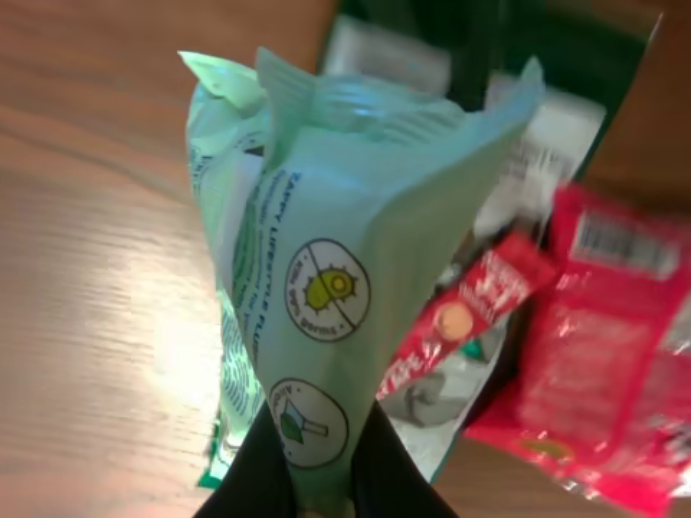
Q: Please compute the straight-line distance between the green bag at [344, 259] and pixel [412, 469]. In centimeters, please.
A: Around 3.0 cm
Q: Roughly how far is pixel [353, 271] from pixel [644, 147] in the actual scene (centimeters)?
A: Around 23.2 cm
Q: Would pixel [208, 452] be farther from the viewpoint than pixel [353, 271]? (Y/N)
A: Y
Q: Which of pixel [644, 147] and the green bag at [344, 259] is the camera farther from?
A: Pixel [644, 147]
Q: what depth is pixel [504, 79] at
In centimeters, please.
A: Around 21.3 cm
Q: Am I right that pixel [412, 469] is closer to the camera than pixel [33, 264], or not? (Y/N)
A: Y
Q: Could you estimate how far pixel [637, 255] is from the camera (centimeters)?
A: Around 22.1 cm
